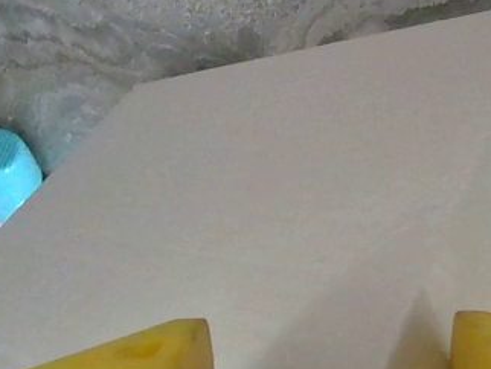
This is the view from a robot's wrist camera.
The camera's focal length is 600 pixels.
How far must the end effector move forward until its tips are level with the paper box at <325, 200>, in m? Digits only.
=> 0.036
